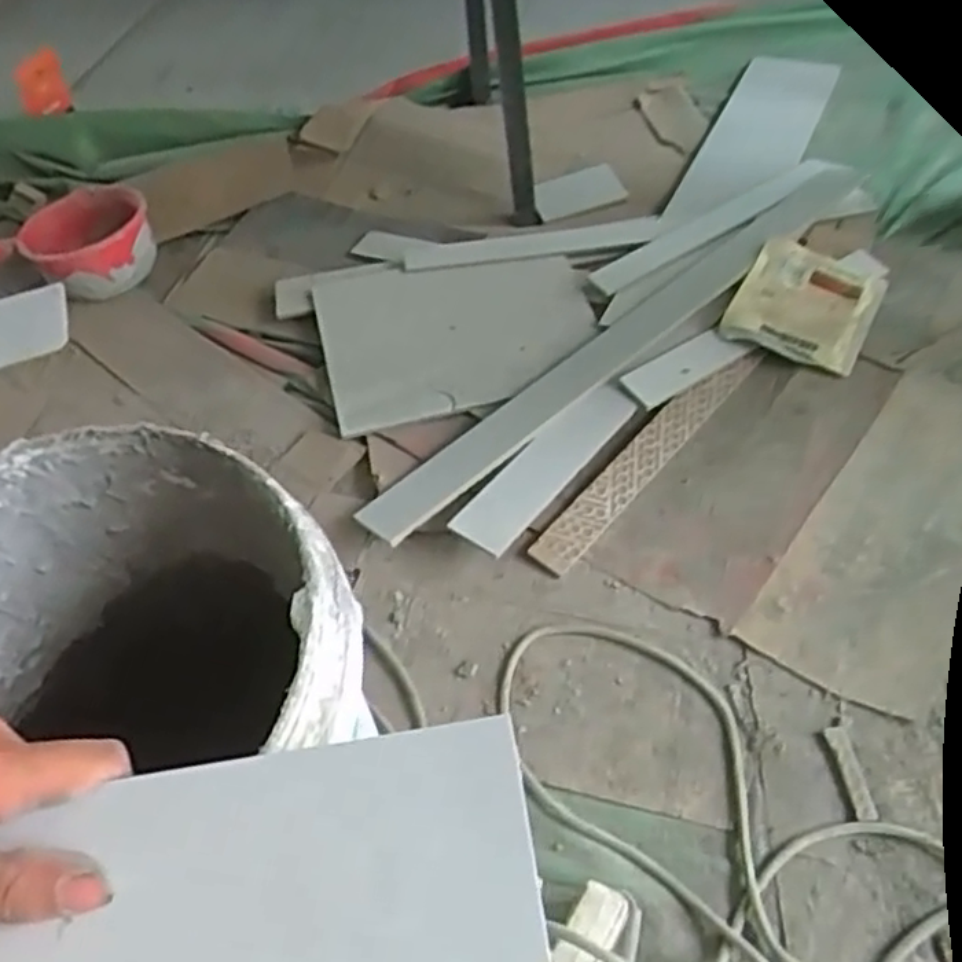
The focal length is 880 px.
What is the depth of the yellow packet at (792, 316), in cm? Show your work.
Edge pixels: (743, 279), (872, 323)
True span ≈ 16.3 cm
Span in pixels = √((872 − 743)² + (323 − 279)²) = 136 px
Depth = focal length × true span ÷ span in pixels = 880 × 16.3 ÷ 136 = 105.5 cm
